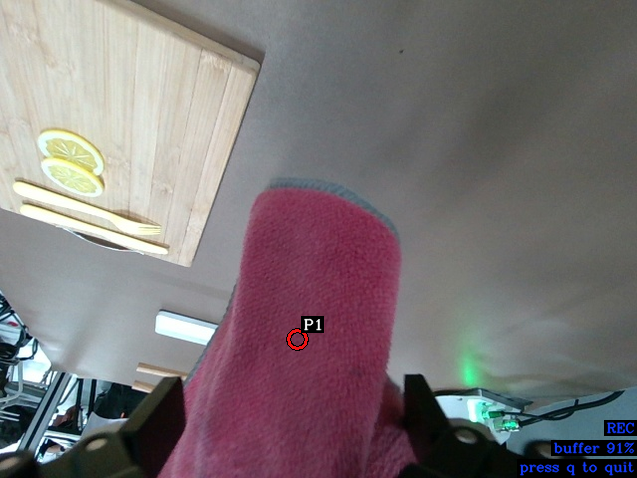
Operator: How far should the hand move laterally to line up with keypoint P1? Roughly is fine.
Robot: Right 2 mm
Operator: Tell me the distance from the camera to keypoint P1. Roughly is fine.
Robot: 141 mm
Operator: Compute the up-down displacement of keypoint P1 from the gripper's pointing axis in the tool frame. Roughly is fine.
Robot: Up 26 mm
